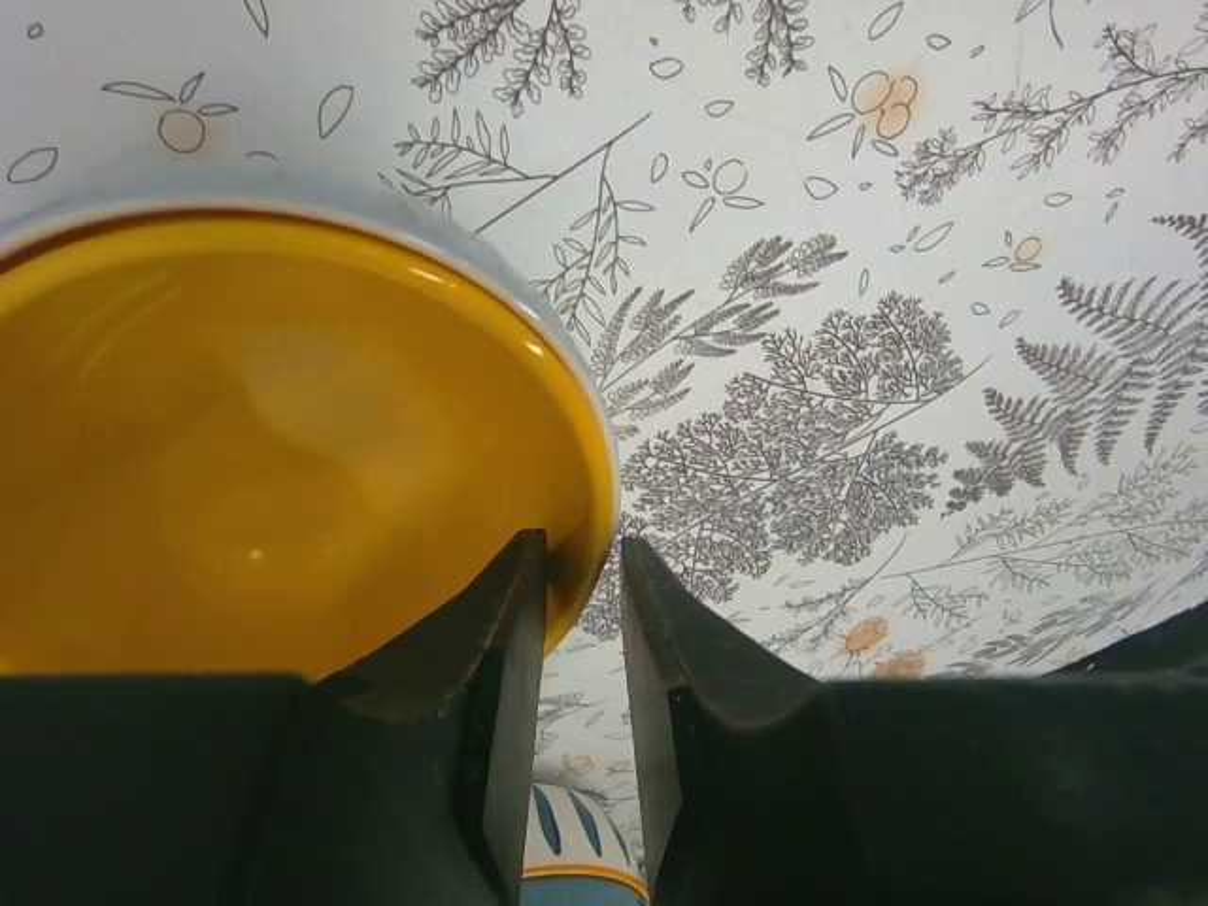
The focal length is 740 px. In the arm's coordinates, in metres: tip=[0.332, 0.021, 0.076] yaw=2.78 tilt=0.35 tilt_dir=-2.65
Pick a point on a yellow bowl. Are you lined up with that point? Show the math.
Yellow bowl: at (284, 425)
Where the gripper would land: (582, 549)
Offset right in the image ≈ -0.059 m
Offset up in the image ≈ 0.012 m
Image right, in the arm's axes = (cos(yaw), sin(yaw)) = (cos(2.78), sin(2.78)) = (-0.935, 0.354)
Image up, in the arm's axes = (-sin(yaw), cos(yaw)) = (-0.354, -0.935)
Move = offset right × image right + offset up × image up = -0.059 × (-0.935, 0.354) + 0.012 × (-0.354, -0.935) = (0.051, -0.032) m
New position = tip + move = (0.332, 0.021) + (0.051, -0.032) = (0.383, -0.011) m
Length of the move = √(0.051² + (-0.032)²) = 0.060 m
Lined up (within 0.02 m)? 0.060 ≥ 0.02, so no
